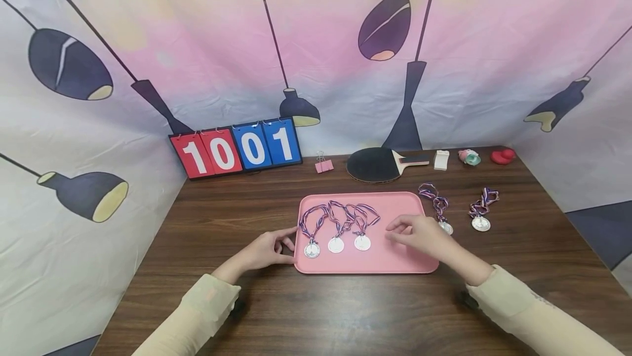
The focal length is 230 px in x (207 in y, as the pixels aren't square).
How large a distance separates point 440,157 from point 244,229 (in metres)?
0.574

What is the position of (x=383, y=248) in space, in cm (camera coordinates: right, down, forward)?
(13.3, 17.5, 51.7)

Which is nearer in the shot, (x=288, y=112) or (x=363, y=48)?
(x=363, y=48)

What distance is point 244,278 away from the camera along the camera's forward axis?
502 mm

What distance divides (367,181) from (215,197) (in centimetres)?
43.6

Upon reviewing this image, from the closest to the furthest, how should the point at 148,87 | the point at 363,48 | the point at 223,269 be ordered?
the point at 223,269, the point at 363,48, the point at 148,87

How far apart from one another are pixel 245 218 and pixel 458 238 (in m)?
0.517

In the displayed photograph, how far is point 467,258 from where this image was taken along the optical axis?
37.3 centimetres

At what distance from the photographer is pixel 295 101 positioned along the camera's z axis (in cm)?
61.0

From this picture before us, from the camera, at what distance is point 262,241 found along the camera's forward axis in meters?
0.465

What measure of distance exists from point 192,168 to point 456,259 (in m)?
0.714

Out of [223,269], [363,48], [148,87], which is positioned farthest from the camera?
[148,87]

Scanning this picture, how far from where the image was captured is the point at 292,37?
46.2 cm

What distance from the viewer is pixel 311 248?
1.746 feet

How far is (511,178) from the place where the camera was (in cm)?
60.6

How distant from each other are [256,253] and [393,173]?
1.383 feet

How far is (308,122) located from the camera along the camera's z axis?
0.675 meters

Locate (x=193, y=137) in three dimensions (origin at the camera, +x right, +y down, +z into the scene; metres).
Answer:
(-0.370, -0.124, 0.660)

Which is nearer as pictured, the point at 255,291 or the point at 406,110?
the point at 255,291

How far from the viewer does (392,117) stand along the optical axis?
0.623 m

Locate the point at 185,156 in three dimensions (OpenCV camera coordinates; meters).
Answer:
(-0.407, -0.067, 0.684)

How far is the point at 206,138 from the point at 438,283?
69.5 cm
